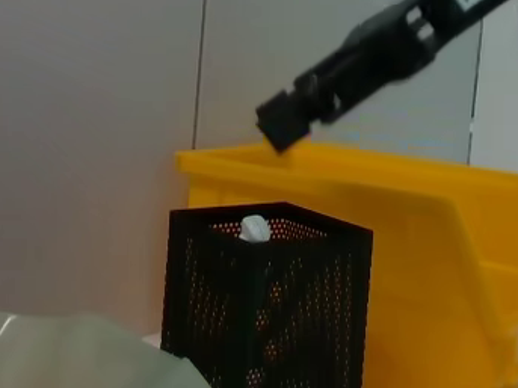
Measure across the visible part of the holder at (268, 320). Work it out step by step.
True size ≈ 9.5 cm
Opposite edges: (164, 314), (364, 328)
Apparent size = √((364 - 164)² + (328 - 314)²) = 200 px
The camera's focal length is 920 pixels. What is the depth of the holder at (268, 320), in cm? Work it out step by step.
Depth = focal length · true size / apparent size = 920 · 9.5 / 200 = 43.7 cm
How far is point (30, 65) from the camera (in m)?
0.50
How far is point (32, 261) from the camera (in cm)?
51.1
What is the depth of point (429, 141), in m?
0.86
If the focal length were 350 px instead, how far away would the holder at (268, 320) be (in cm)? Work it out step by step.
Depth = focal length · true size / apparent size = 350 · 9.5 / 200 = 16.6 cm
